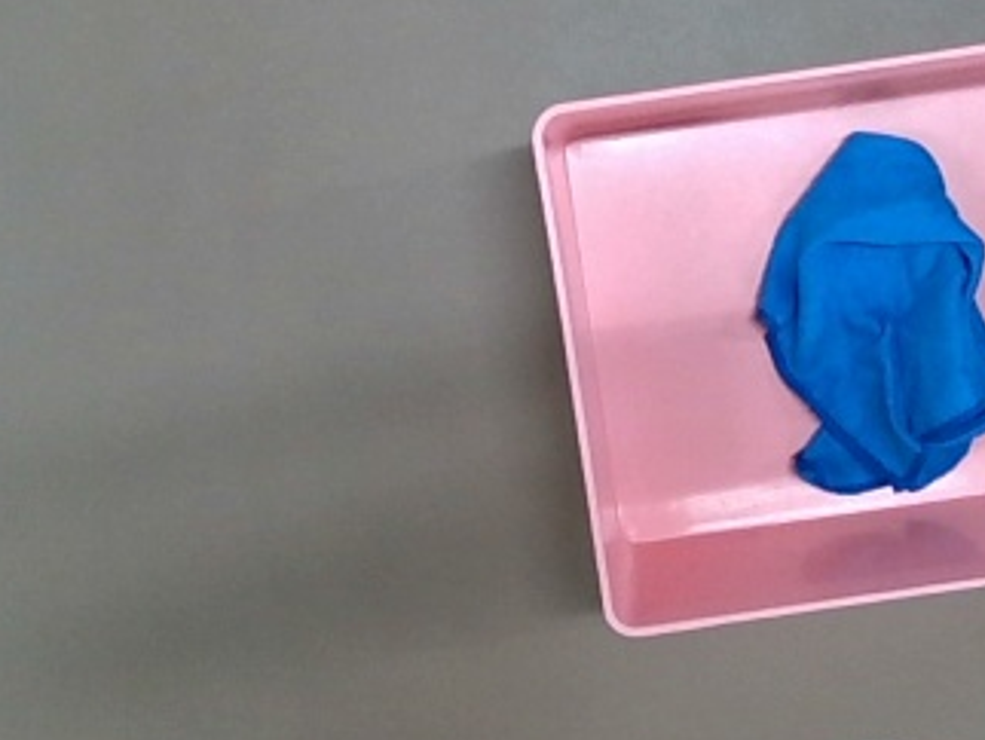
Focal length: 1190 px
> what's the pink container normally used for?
It's a shallow tray for holding or carrying small items.
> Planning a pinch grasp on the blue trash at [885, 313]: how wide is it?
About 0.108m
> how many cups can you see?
There are no cups in view.
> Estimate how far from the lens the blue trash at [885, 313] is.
About 0.596m
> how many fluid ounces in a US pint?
16 US fluid ounces
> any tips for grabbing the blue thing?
It's soft fabric, so pinch a raised fold and lift it straight up.
